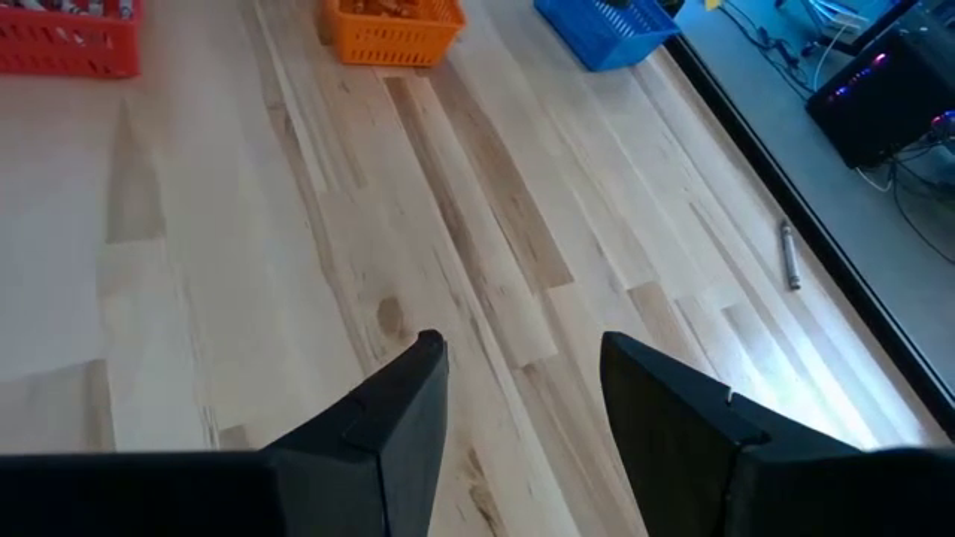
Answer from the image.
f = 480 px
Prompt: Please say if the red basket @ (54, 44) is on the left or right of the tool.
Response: Left, I think.

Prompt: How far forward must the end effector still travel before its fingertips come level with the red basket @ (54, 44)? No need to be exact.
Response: 23 centimetres.

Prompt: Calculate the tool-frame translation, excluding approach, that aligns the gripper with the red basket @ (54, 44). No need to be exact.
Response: It's 28 centimetres to the left and 8 centimetres up.

